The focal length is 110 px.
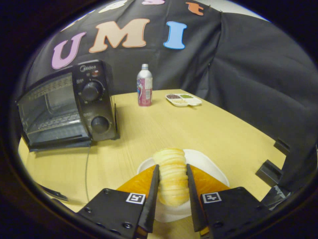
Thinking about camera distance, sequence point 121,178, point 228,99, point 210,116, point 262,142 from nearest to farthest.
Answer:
point 121,178 → point 262,142 → point 210,116 → point 228,99

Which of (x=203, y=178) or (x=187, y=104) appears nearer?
(x=203, y=178)

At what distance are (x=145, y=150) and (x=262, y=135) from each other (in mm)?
387

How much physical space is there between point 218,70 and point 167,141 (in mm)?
858

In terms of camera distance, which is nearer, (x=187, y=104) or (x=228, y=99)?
(x=187, y=104)

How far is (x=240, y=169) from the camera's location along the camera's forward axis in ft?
0.512

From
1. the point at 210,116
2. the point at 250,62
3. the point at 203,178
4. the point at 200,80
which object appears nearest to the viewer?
the point at 203,178

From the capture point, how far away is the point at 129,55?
1.793 feet

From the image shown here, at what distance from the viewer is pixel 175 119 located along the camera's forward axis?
0.351 metres

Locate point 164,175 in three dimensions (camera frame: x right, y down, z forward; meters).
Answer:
(0.005, 0.074, 0.110)

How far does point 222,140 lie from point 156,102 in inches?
13.68

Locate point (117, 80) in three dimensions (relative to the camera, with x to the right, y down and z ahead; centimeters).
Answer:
(-27.3, -28.6, 61.2)

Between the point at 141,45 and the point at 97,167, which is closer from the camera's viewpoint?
the point at 97,167

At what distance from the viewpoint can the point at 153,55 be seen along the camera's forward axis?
1.956 feet

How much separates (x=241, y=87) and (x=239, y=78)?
8.2cm

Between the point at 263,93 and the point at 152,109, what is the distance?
73.0 cm

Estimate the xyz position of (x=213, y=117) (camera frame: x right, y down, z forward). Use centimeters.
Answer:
(19.6, -0.9, 36.0)

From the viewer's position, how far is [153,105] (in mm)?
462

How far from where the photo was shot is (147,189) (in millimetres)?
81

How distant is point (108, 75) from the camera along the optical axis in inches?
6.86

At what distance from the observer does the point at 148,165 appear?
0.174 m

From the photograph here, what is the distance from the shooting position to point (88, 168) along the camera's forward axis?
6.57 inches

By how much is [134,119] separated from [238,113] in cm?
76.2
